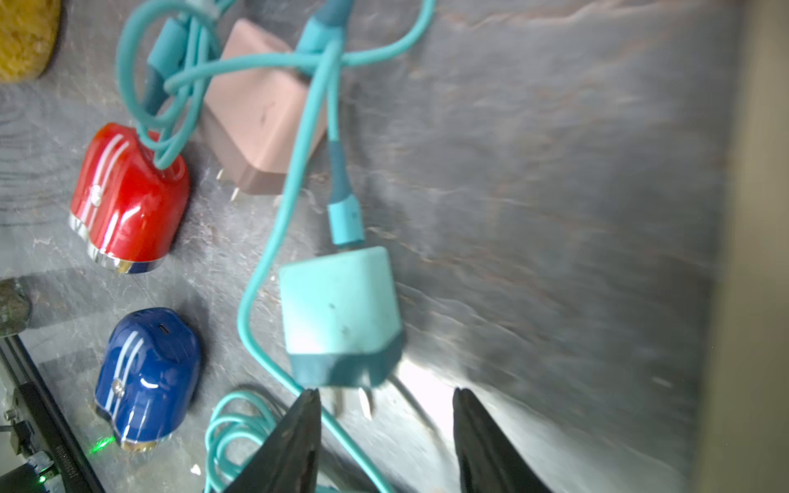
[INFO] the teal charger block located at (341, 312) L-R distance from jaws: Left: 1.6 cm.
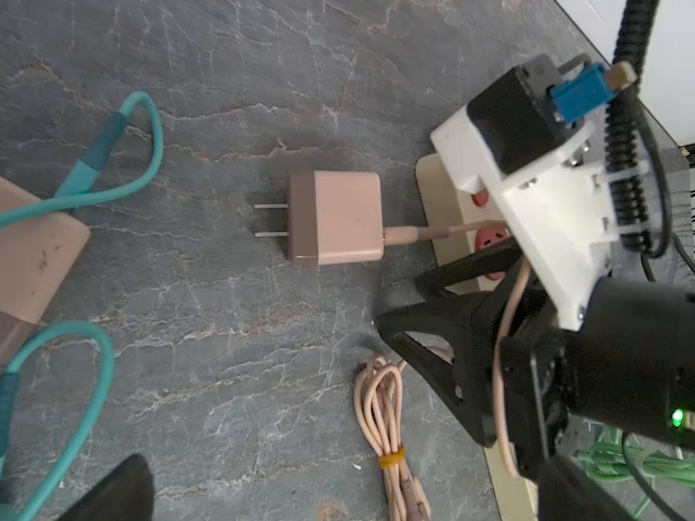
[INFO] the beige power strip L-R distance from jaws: Right: 6.5 cm.
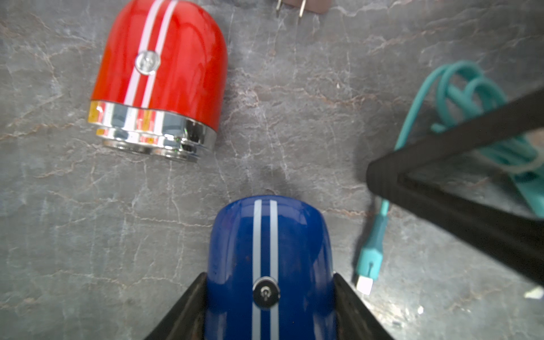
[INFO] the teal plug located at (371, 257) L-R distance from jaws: Right: 5.3 cm.
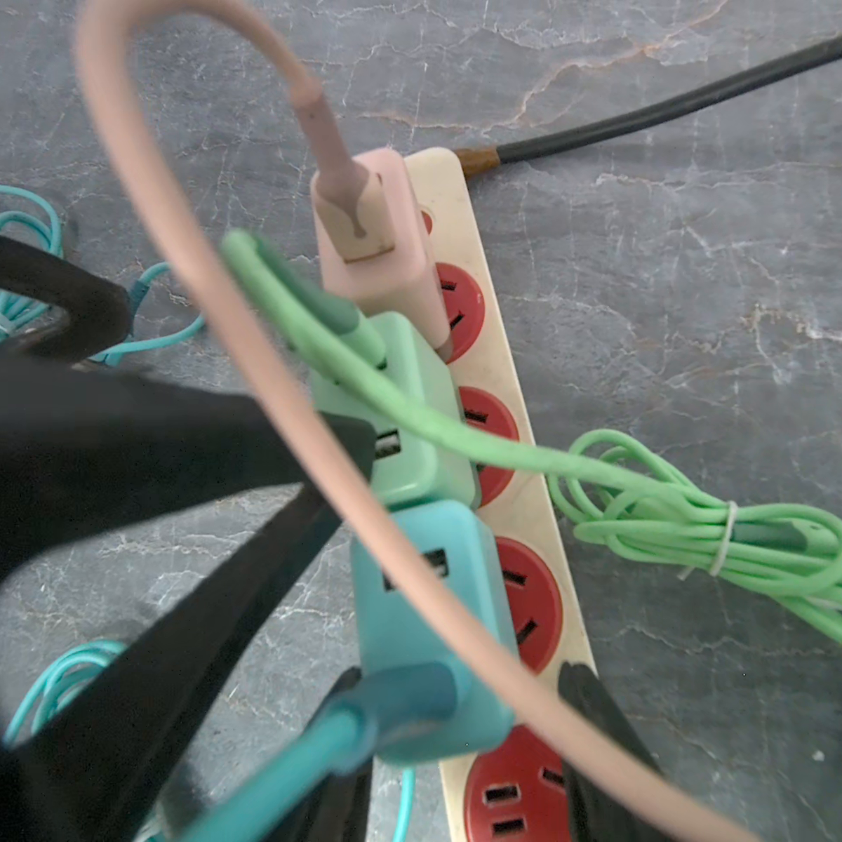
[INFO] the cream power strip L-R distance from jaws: Right: 1.5 cm.
